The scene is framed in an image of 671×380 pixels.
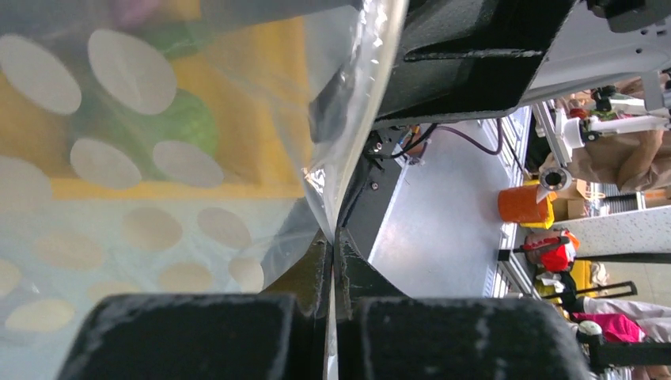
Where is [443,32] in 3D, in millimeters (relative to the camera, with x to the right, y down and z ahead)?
(30, -46, 97)

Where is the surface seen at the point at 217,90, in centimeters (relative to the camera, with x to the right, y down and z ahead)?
(-9.9, -8.2, 27.9)

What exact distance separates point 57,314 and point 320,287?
0.239 meters

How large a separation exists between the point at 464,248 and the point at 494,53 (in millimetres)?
601

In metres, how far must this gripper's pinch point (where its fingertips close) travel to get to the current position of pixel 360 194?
0.304

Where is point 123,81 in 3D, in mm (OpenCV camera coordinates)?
(-163, -83, 256)

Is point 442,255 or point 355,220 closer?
point 355,220

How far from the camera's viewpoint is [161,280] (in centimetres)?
27.0

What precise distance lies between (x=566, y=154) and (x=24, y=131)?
150.2 cm

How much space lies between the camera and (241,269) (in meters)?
0.315

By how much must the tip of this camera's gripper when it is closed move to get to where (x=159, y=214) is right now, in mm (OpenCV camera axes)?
(-140, 0, 119)

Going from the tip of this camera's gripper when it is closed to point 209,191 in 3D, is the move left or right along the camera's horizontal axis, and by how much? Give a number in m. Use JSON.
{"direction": "left", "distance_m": 0.108}

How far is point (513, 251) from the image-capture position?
2.595 ft

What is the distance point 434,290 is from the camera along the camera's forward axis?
1.830ft

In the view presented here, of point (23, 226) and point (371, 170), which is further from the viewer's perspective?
point (371, 170)

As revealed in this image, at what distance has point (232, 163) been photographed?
0.298m

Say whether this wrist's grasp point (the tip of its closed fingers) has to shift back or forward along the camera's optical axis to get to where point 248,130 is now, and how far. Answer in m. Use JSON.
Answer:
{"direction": "forward", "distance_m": 0.144}

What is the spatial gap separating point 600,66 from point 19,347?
0.567 meters

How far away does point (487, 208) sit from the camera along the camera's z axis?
0.757 meters

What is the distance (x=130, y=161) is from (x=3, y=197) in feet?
0.243

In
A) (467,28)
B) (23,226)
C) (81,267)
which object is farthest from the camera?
(81,267)

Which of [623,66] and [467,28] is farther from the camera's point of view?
[623,66]

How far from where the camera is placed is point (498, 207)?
803mm

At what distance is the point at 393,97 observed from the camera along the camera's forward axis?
11.0 centimetres

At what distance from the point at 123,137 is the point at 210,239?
10.5cm

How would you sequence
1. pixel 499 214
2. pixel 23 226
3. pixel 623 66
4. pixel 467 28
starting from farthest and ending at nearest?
1. pixel 499 214
2. pixel 623 66
3. pixel 23 226
4. pixel 467 28

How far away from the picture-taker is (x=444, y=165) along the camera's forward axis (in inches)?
24.87
